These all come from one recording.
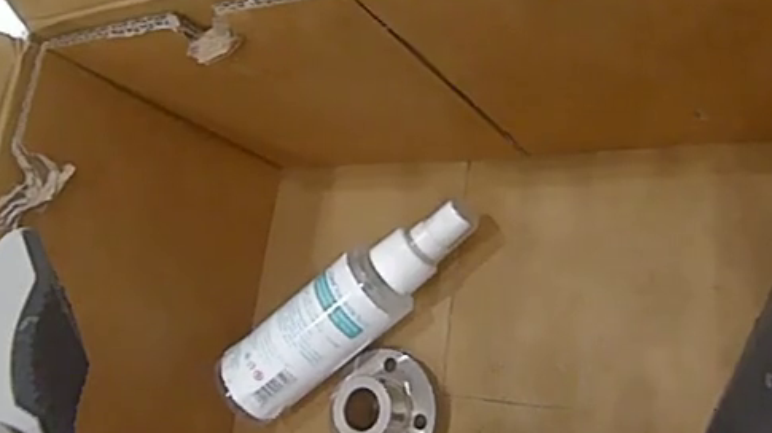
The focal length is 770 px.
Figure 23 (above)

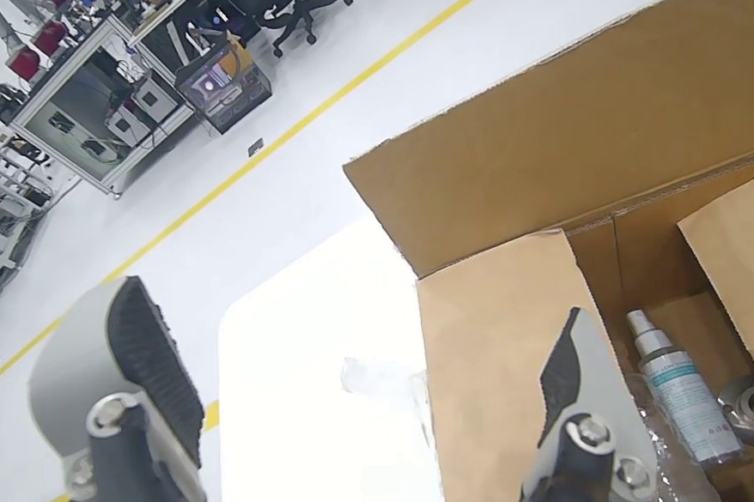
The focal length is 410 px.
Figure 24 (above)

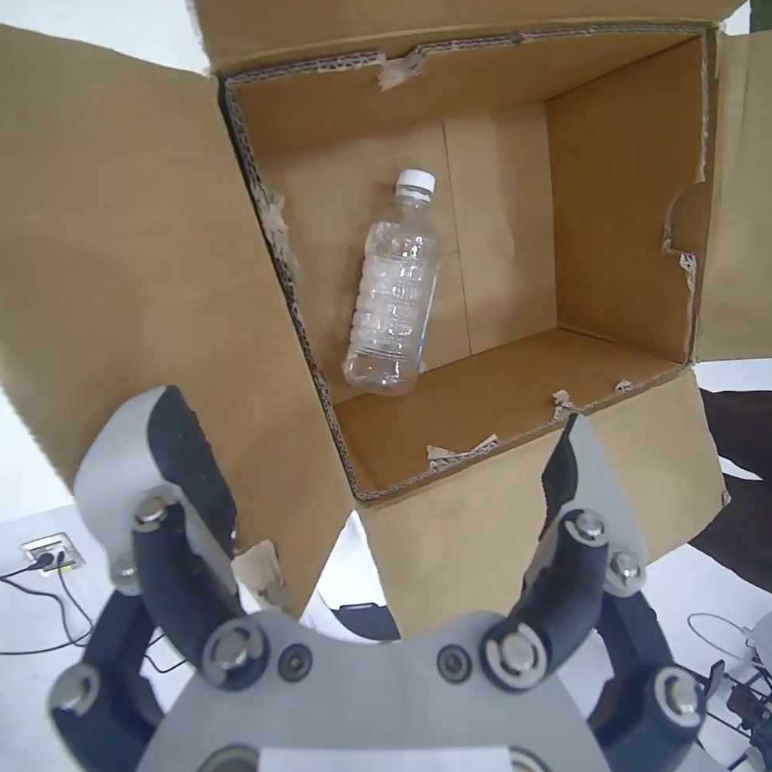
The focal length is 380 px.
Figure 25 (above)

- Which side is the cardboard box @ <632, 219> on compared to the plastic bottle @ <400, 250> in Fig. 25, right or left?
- Right.
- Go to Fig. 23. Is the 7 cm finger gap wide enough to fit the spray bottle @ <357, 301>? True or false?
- True.
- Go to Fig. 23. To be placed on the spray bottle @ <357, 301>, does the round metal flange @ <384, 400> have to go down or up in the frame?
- Up.
